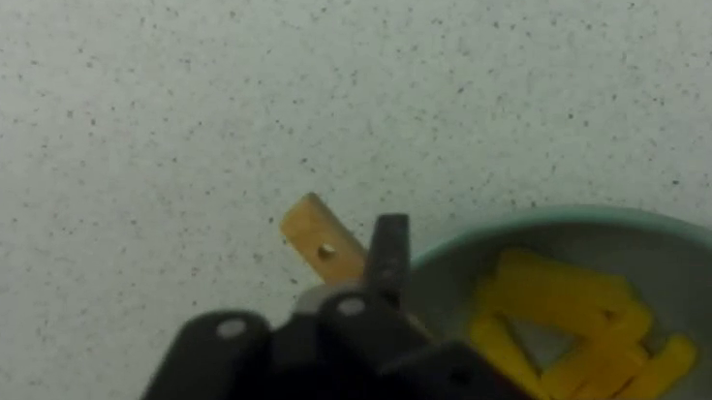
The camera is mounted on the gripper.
Say which is nearer to the lens: the point at column 451, row 235 or the point at column 27, row 293. the point at column 451, row 235
Camera-to-point at column 108, row 114 range? 29.5 cm
Find the depth of the point at column 260, row 286. 30.8 cm
In three-dimensional space, how far apart are the point at column 27, row 293 and the point at column 260, row 286? 10.4 cm
Give me the depth of the point at column 565, row 327. 26.7 cm
I want to know how far the point at column 689, row 77 is from the point at column 108, row 114. 22.5 cm
Estimate depth: the point at column 677, row 69. 24.5 cm
